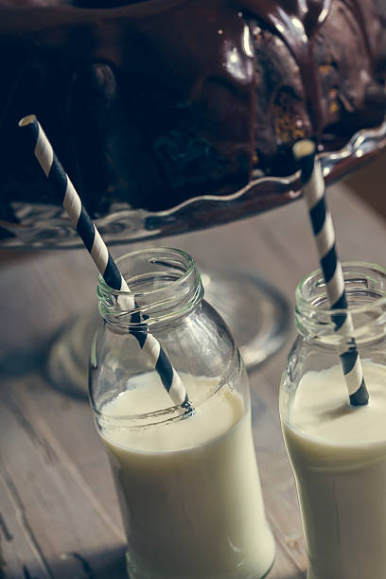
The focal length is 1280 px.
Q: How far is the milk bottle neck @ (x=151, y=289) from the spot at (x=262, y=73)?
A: They're about 125 mm apart.
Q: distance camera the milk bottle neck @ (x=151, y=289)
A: Estimated at 526 mm.
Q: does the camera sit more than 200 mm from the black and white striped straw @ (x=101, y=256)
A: yep
